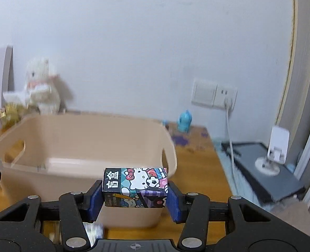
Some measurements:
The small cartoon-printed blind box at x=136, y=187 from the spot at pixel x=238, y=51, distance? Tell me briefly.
Best guess: 69.5 cm.

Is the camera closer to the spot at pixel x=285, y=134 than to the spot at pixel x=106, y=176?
No.

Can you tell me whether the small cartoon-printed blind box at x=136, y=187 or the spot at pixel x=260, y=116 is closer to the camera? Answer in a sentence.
The closer one is the small cartoon-printed blind box at x=136, y=187.

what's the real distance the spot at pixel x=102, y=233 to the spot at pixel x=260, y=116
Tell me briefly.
roughly 74.2 cm

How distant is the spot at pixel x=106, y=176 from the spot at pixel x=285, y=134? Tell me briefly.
Looks like 61.6 cm.

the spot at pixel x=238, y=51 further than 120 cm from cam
No.

